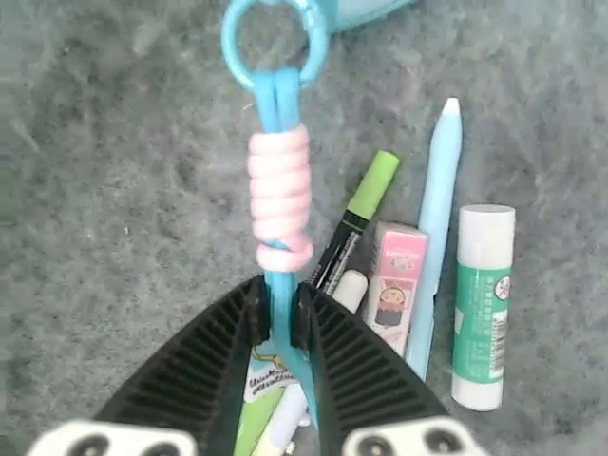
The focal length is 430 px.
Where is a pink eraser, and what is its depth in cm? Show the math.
Position in the image: (394, 284)
Endpoints: (369, 284), (415, 292)
Span in the image = √((415 − 369)² + (292 − 284)²) = 47 px
Actual span ≈ 1.7 cm
Depth = focal length × actual span / span in the image = 430 × 1.7 / 47 = 15.6 cm
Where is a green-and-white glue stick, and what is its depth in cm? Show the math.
Position in the image: (483, 305)
Endpoints: (475, 409), (487, 205)
Span in the image = √((487 − 475)² + (409 − 205)²) = 204 px
Actual span ≈ 8.2 cm
Depth = focal length × actual span / span in the image = 430 × 8.2 / 204 = 17.3 cm
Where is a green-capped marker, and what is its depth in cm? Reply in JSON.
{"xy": [357, 218], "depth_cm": 16.1}
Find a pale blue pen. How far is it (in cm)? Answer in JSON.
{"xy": [433, 238], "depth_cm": 16.4}
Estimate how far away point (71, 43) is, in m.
0.15
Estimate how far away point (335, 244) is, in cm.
16.4
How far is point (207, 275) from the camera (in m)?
0.17
